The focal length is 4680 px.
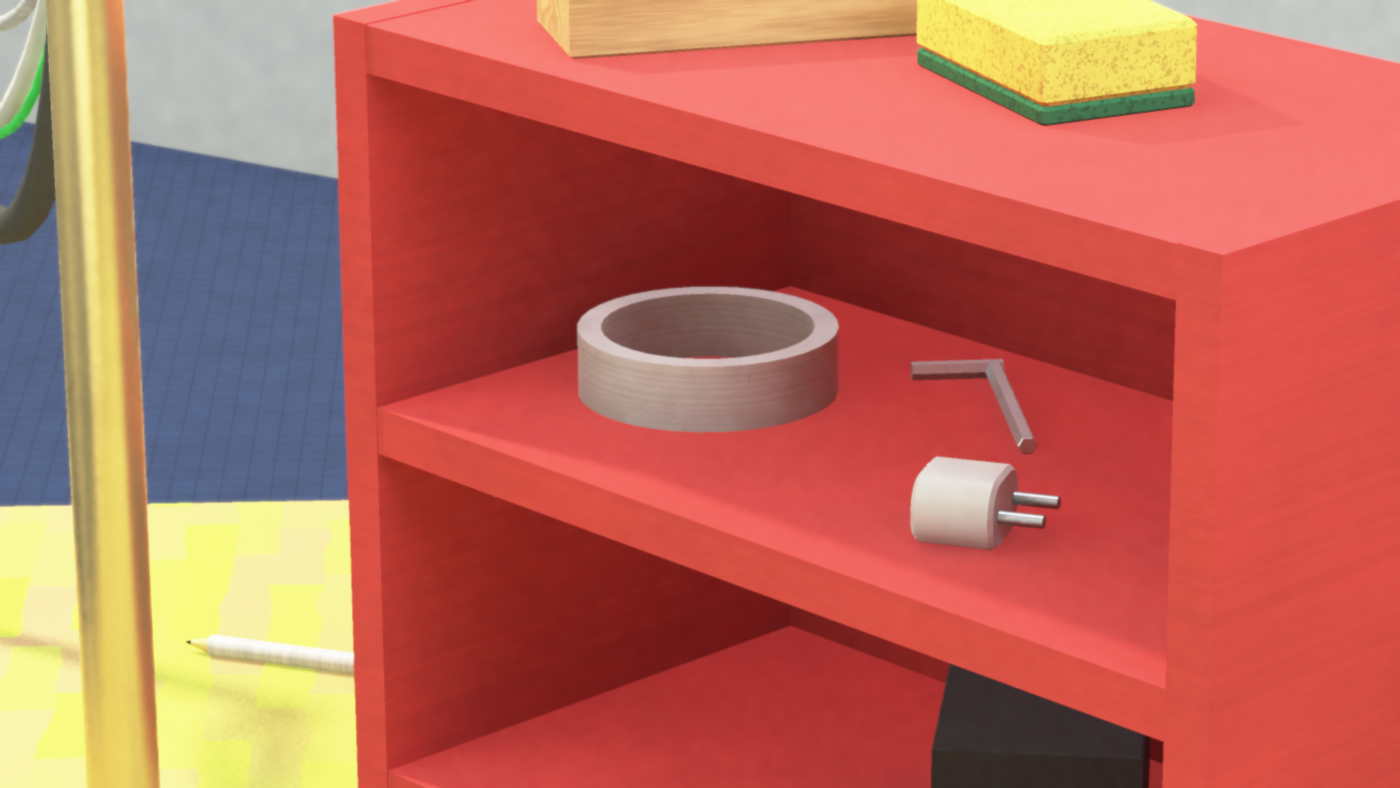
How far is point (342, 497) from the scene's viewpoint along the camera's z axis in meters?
4.812

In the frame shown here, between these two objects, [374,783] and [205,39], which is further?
[205,39]

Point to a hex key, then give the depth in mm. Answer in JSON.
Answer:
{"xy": [997, 384], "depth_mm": 1654}

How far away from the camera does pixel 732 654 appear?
1.801m

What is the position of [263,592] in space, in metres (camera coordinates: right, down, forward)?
(-0.178, 0.081, 1.914)

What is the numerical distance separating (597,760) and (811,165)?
0.326 meters

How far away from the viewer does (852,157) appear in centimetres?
144.6

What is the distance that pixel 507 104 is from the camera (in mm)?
1561

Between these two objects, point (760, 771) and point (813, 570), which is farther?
point (760, 771)

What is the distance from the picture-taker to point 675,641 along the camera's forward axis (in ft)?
5.858

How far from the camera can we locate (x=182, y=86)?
6043 millimetres

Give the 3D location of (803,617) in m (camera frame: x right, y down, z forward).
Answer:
(0.040, 0.087, 1.822)

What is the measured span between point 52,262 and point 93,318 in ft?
13.615

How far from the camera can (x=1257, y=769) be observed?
1.411 m

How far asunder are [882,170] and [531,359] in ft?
0.956

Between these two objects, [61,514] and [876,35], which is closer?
[876,35]

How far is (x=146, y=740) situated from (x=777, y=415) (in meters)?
0.249

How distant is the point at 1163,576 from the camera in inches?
58.59

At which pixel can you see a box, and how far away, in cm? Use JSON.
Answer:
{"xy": [1028, 741], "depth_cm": 160.7}
